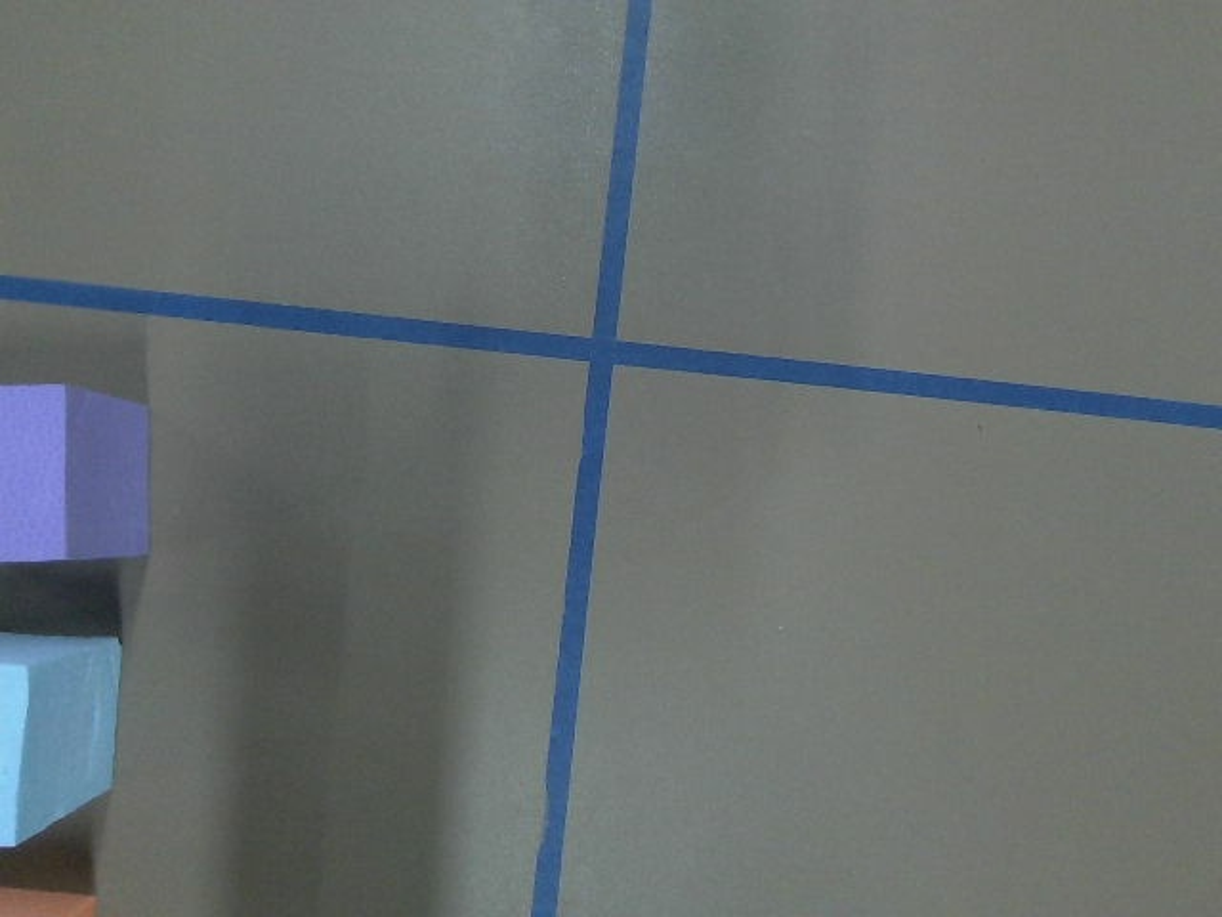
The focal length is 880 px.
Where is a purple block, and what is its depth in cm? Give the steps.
Location: (67, 469)
Edge pixels: (74, 386), (74, 558)
Span in the image = 558 - 386 = 172 px
Physical span ≈ 6.0 cm
Depth = focal length * physical span / span in the image = 880 * 6.0 / 172 = 30.7 cm
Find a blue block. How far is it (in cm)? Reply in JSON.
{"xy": [54, 736], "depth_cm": 31.3}
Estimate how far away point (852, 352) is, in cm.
38.1
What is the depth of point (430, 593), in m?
0.37
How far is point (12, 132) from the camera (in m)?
0.37
